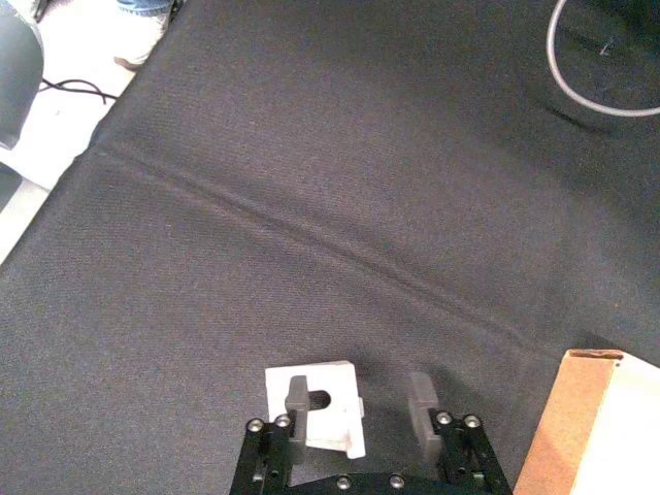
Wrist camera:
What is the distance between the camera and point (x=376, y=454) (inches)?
7.5 in
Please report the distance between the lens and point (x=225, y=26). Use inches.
9.1 in
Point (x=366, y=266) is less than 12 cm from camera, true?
no
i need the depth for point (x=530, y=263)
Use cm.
21.2 cm
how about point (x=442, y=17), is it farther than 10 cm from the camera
yes
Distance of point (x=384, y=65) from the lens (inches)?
9.0 in
